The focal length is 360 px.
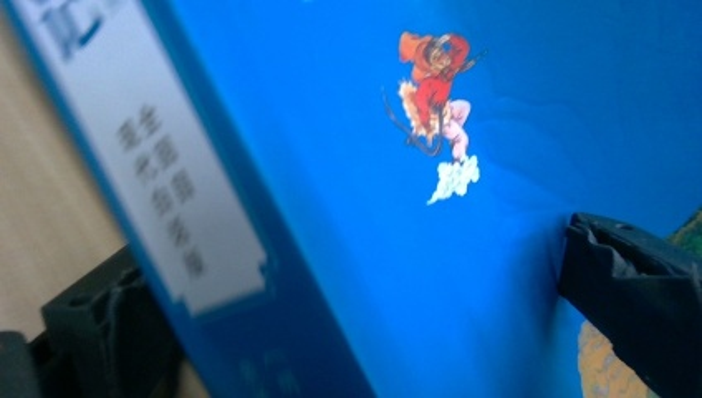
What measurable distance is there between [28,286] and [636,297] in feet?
0.401

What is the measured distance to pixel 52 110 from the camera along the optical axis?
0.314 feet

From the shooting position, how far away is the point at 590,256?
7.9 centimetres

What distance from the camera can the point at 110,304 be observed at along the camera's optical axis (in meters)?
0.056

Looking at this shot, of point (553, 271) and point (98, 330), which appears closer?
point (98, 330)

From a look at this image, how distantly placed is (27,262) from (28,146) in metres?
0.030

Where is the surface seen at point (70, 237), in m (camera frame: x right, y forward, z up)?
(-0.065, 0.083, -0.009)

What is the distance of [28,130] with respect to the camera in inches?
3.53

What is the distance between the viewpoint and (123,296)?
58 mm

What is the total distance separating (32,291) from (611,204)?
0.485 ft

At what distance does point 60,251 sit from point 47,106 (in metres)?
0.042

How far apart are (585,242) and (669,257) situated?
15 millimetres

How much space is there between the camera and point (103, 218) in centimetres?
9.0

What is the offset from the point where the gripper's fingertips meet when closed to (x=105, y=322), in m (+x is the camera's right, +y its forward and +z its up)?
(-0.047, -0.057, -0.013)

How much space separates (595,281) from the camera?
0.078 m

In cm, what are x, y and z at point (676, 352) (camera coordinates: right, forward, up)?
(5.6, 6.2, -2.6)

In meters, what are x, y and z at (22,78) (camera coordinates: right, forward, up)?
(-0.087, 0.095, 0.032)

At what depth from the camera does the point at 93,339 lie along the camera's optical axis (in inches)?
2.14

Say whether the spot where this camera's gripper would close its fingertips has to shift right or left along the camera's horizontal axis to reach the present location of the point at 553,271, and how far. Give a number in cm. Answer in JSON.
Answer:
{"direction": "right", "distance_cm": 4.5}

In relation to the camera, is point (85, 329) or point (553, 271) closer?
point (85, 329)

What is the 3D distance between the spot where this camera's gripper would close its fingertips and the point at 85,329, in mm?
77

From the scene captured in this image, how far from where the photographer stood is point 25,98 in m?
0.093
